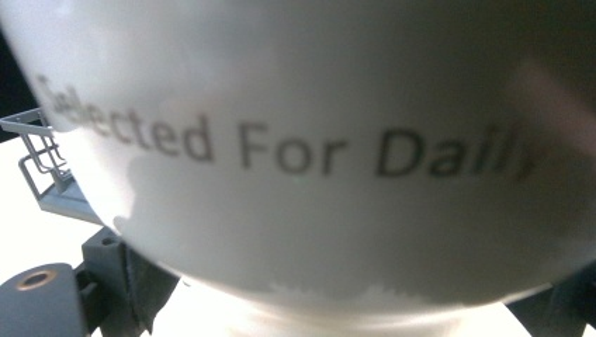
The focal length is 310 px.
depth of the spot at pixel 73,257
27.6 cm
Which is closer to the camera if you compare the spot at pixel 135,291 and the spot at pixel 189,323?
the spot at pixel 135,291
When you look at this photo, can you tell me which of the two, the spot at pixel 33,139 or the spot at pixel 78,230, is positioned farther away from the camera that took it?
the spot at pixel 33,139
how far away is the spot at pixel 20,209 from the spot at pixel 135,291
38.3 cm
Find the distance between the spot at pixel 20,209 and the camera.
34.5 cm
Tell me how far into the scene the spot at pixel 17,239 sits, measured from the camera.
30.1 cm
